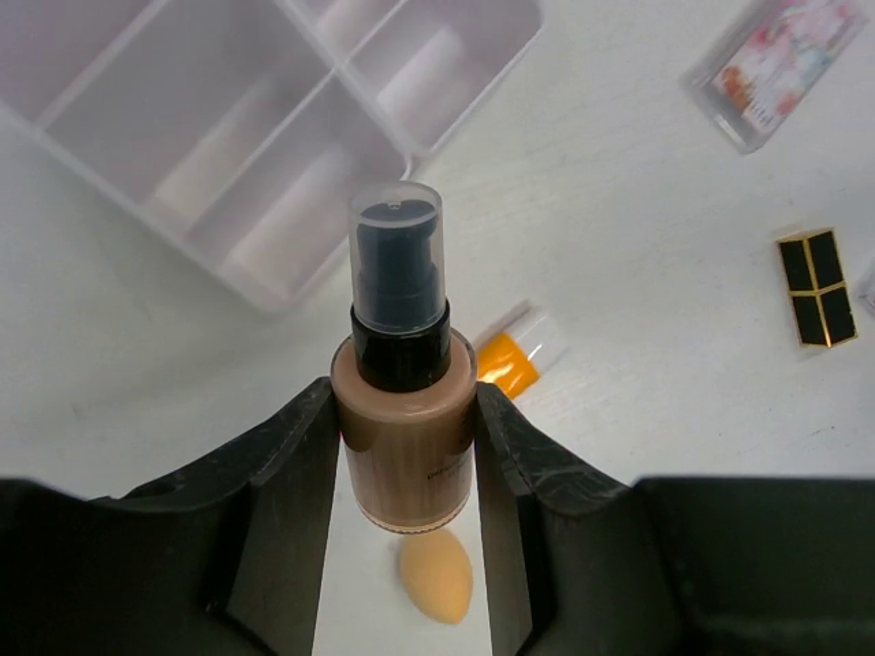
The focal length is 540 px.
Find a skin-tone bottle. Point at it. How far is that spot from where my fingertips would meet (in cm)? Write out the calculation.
Where the fingertips would meet: pixel (407, 393), depth ≈ 14.9 cm
Skin-tone bottle: pixel (405, 369), depth ≈ 11.9 cm
Ahead = object depth - fingertip depth = 11.9 - 14.9 = -3.0 cm
Right of the fingertips ≈ 0.1 cm
Down from the fingertips ≈ -0.9 cm
Straight-line distance = sqrt(ahead^2 + right^2 + down^2) = sqrt((-3.0)^2 + 0.1^2 + (-0.9)^2) = 3.1 cm
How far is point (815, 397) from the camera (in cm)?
36.7
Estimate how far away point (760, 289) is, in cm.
35.6
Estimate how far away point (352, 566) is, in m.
0.318
